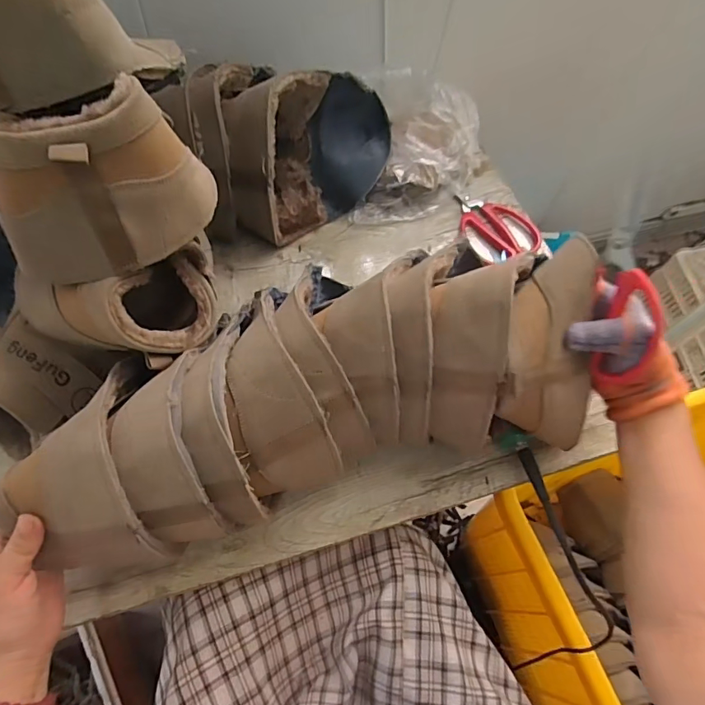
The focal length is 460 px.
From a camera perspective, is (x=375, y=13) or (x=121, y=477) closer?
(x=121, y=477)

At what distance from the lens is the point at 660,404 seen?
41.8cm

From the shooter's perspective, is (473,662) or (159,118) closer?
(159,118)

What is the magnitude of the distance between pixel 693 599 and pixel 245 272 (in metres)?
0.538

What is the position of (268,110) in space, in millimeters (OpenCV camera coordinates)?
(-89, -246, 502)

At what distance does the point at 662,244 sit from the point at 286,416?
62.07 inches

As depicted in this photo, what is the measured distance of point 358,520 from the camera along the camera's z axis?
446 millimetres

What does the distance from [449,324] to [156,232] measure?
9.36 inches

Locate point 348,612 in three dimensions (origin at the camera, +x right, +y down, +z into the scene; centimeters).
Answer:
(-0.4, 26.9, 45.3)

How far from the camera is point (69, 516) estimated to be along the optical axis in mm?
303

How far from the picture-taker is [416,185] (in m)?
0.645

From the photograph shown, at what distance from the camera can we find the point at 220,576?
402mm

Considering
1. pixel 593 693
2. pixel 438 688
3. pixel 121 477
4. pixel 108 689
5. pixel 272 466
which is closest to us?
pixel 121 477

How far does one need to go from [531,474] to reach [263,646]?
0.312 meters

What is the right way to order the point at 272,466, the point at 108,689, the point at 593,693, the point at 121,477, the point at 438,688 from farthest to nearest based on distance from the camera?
the point at 108,689, the point at 593,693, the point at 438,688, the point at 272,466, the point at 121,477

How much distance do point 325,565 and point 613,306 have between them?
1.190 ft

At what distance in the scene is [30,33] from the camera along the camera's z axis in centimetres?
28.1

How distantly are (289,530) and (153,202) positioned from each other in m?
0.307

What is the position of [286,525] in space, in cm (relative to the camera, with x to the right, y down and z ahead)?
(-6.5, 16.9, 43.2)

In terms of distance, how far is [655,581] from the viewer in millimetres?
357

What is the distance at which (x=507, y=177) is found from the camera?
1.180 m

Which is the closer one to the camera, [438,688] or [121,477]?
[121,477]

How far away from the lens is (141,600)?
38.6cm
